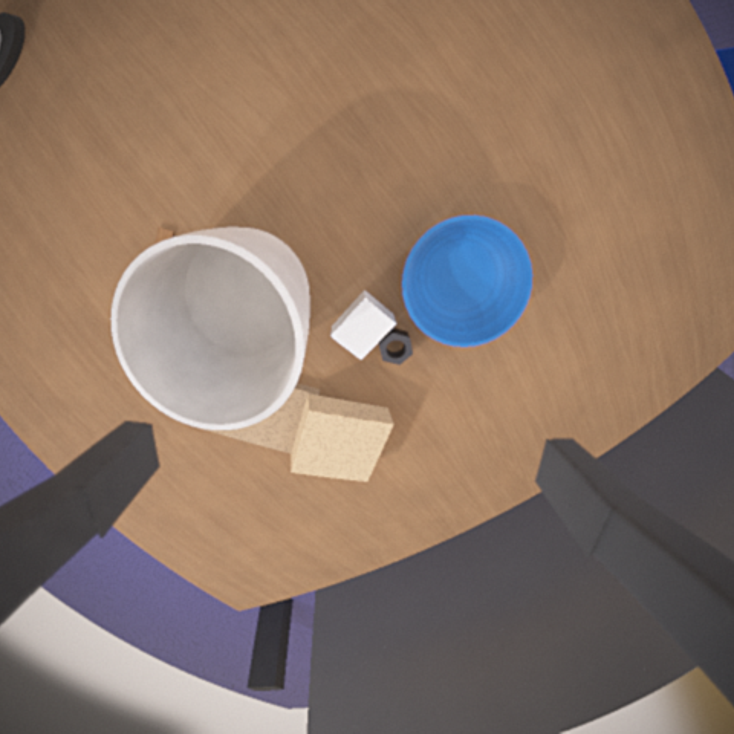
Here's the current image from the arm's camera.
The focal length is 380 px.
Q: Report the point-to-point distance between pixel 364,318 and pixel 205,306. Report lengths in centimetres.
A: Approx. 13.3 centimetres
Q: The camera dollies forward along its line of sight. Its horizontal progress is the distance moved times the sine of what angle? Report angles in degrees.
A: Approx. 27°
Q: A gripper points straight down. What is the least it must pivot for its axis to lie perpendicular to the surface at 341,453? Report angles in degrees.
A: Approx. 9°
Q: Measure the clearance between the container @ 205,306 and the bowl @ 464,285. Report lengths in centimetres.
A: Approx. 6.7 centimetres
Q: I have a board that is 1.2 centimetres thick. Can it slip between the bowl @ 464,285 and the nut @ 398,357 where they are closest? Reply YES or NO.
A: YES
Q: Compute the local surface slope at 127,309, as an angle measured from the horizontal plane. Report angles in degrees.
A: Approx. 88°
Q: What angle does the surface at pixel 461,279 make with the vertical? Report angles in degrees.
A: Approx. 90°
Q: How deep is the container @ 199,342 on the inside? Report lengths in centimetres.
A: Approx. 9.5 centimetres
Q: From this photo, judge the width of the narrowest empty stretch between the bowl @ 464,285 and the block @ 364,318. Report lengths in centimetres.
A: Approx. 1.5 centimetres
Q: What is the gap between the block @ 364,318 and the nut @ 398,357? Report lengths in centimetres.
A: Approx. 0.5 centimetres
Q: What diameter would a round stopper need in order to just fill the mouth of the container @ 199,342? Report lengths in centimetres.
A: Approx. 11.7 centimetres
